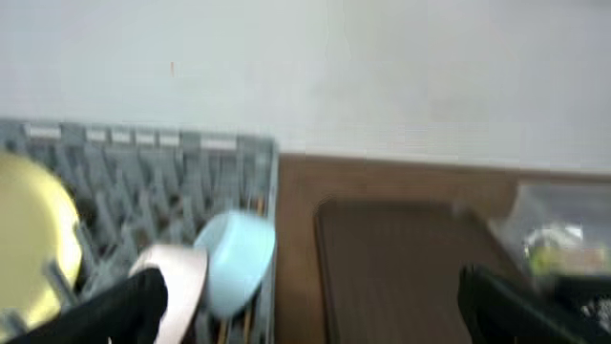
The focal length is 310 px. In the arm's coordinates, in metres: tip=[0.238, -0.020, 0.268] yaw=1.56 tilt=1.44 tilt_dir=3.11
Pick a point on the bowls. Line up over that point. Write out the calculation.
Bowls: at (234, 263)
Spot straight below the gripper: below the picture
Error right in the picture ≈ -0.050 m
Error up in the picture ≈ 0.143 m
Picture right, in the arm's axes = (cos(yaw), sin(yaw)) = (cos(1.56), sin(1.56)) = (0.011, 1.000)
Picture up, in the arm's axes = (-sin(yaw), cos(yaw)) = (-1.000, 0.011)
Move = error right · picture right + error up · picture up = -0.050 · (0.011, 1.000) + 0.143 · (-1.000, 0.011) = (-0.144, -0.048) m
Goal = tip + move = (0.238, -0.020) + (-0.144, -0.048) = (0.094, -0.068) m
Distance to move = √((-0.144)² + (-0.048)²) = 0.152 m
Lined up already (within 0.02 m)? 0.152 ≥ 0.02, so no
